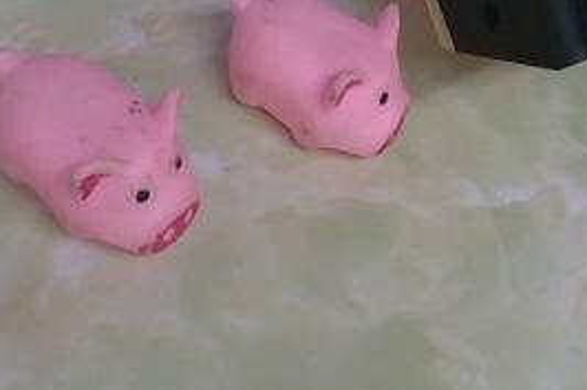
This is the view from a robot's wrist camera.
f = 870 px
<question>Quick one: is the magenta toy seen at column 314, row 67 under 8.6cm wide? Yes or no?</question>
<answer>yes</answer>
